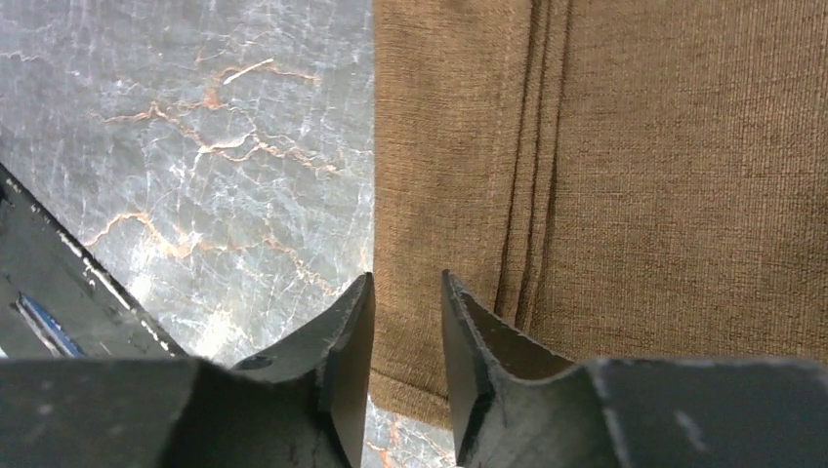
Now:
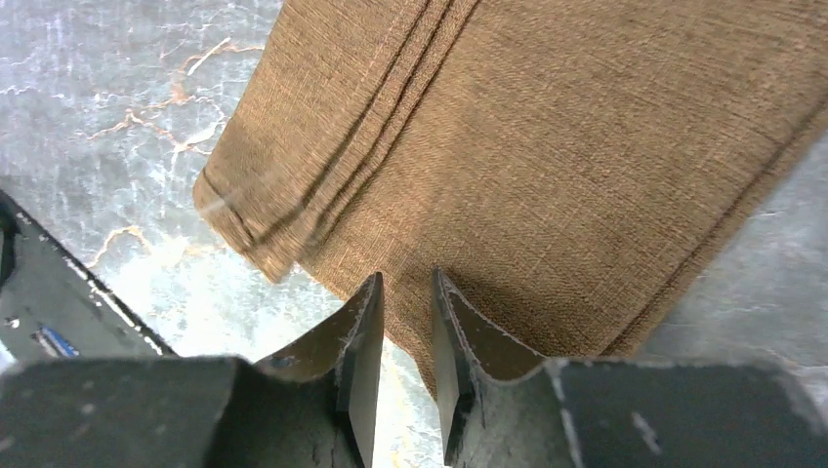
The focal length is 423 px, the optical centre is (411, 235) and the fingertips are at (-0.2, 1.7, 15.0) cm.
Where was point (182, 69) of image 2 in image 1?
[218, 77]
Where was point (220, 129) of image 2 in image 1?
[250, 140]
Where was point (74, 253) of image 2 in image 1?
[70, 228]
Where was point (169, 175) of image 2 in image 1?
[190, 172]
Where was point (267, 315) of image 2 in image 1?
[275, 316]
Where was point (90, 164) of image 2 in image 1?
[101, 146]
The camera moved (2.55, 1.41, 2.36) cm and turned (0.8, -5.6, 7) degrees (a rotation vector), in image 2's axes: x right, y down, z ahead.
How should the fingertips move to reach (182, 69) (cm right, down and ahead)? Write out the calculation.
Same point in image 1: (218, 77)
Lens distortion: small
Corrected for the turn = (218, 77) rotated by (-0.8, 5.6, -7) degrees = (250, 111)
Shift in x = 250 - 182 = 68 px
Pixels from centre = 250 - 411 = -161 px
Depth = (focal length × move right - pixels from centre × move ahead) / shift = (423 × 2.55 - (-161) × 2.36) / 68 = (1078.65 - (-379.96)) / 68 = 1458.61 / 68 = 21.5 cm
Right of the camera ≈ -11.8 cm
Down from the camera ≈ -8.5 cm
Offset = (right, down, depth) - fingertips = (-11.8, -8.5, 21.5) - (-0.2, 1.7, 15.0) = (-11.6, -10.2, 6.5) cm
Between the fingers? no
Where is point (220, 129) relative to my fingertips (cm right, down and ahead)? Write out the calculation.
Same point in image 1: (250, 140)
Lens distortion: small
Corrected for the turn = (250, 140) rotated by (-0.8, 5.6, -7) degrees = (287, 166)
Shift in x = 287 - 220 = 67 px
Pixels from centre = 287 - 411 = -124 px
Depth = (focal length × move right - pixels from centre × move ahead) / shift = (423 × 2.55 - (-124) × 2.36) / 67 = (1078.65 - (-292.64)) / 67 = 1371.29 / 67 = 20.5 cm
Right of the camera = (x - centre x) × depth / focal length = (220 - 411) × 20.5 / 423 = -9.3 cm
Down from the camera = (y - centre y) × depth / focal length = (129 - 235) × 20.5 / 423 = -5.1 cm
Offset = (right, down, depth) - fingertips = (-9.3, -5.1, 20.5) - (-0.2, 1.7, 15.0) = (-9.1, -6.8, 5.5) cm
Between the fingers? no
